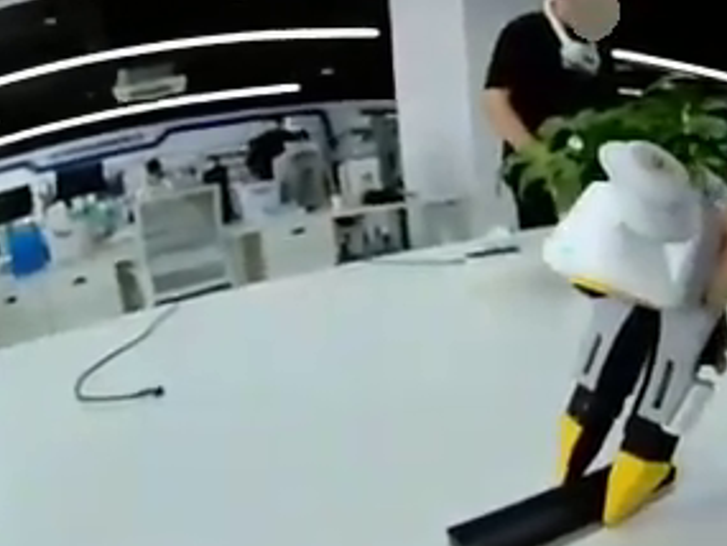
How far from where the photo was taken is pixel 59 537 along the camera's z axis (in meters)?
0.329

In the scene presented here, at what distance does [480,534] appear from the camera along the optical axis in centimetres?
26.1

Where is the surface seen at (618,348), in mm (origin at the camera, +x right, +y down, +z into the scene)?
(146, 43, 284)

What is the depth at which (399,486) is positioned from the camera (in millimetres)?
356

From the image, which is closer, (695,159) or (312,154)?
(695,159)

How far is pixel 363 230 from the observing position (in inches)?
126.84

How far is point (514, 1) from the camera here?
9.614ft

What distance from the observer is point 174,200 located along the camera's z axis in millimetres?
2427

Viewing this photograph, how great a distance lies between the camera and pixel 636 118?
72.0 centimetres

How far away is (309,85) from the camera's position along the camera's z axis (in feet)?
17.596

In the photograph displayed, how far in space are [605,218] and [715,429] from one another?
0.775 feet

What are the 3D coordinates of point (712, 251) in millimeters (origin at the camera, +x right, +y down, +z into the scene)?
(166, -13, 220)

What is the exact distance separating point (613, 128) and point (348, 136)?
489.6 cm

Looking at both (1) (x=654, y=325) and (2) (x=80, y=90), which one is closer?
(1) (x=654, y=325)

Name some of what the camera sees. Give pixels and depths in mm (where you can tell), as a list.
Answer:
- loose black cable (126,396)
- white table (292,468): 402 mm
- standing person (552,80)
- green plant (649,131)

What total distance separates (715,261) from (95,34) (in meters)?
4.708

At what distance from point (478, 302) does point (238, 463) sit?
18.67 inches

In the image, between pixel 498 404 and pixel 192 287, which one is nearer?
pixel 498 404
